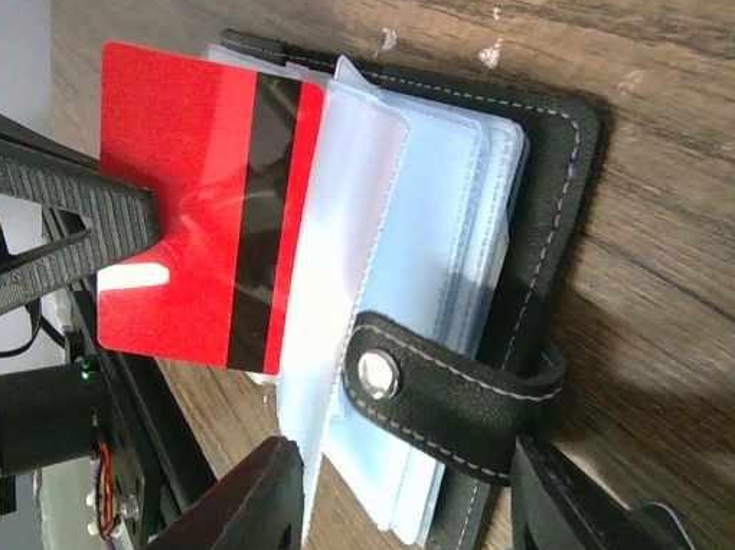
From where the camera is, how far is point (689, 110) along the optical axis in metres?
0.080

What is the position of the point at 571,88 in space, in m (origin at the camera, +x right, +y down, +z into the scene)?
(0.036, -0.033, 0.096)

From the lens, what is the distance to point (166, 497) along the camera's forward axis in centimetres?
31.5

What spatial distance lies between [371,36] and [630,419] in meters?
0.106

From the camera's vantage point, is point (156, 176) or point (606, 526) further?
point (156, 176)

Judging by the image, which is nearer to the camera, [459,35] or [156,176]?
[459,35]

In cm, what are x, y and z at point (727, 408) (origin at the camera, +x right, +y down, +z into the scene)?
(5.3, 2.0, 8.0)

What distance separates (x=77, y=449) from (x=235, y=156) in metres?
0.302

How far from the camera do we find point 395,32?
13.2 centimetres

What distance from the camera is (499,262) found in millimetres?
102

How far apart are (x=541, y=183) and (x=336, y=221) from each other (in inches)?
1.80

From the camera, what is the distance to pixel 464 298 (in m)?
0.103

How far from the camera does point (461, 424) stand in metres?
0.093

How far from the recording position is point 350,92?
0.122 m

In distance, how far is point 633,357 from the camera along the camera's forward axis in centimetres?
9.1

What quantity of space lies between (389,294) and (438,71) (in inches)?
1.97

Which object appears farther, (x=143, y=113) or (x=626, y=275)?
(x=143, y=113)

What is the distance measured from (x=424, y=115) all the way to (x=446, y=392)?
5.1 cm

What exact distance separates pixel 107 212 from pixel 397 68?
3.18 inches

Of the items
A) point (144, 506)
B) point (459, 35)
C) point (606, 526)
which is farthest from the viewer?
point (144, 506)

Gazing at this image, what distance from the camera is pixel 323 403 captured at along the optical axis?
0.420ft

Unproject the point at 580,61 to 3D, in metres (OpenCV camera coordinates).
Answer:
(0.037, -0.037, 0.094)

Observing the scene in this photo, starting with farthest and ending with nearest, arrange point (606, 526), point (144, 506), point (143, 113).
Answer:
point (144, 506) > point (143, 113) > point (606, 526)
